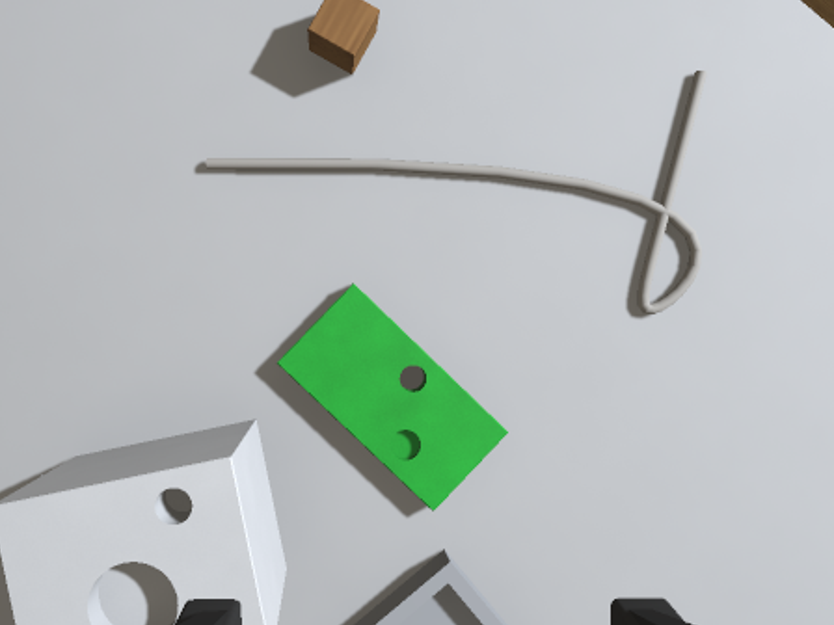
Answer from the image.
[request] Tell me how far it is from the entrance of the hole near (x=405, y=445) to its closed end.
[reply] 0.3 cm
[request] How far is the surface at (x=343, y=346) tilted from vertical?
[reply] 90 deg
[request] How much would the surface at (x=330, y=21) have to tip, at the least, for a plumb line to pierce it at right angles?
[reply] 0 deg
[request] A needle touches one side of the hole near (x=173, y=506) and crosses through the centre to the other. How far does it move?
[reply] 1.2 cm
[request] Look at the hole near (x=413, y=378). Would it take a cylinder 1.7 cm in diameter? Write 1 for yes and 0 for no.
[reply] 0
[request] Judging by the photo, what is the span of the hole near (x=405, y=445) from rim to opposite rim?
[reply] 1.3 cm
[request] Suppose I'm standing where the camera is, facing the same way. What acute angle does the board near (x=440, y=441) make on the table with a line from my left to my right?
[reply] 44 deg
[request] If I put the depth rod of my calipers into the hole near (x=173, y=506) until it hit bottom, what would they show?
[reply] 1.3 cm
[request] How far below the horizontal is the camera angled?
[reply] 82 deg
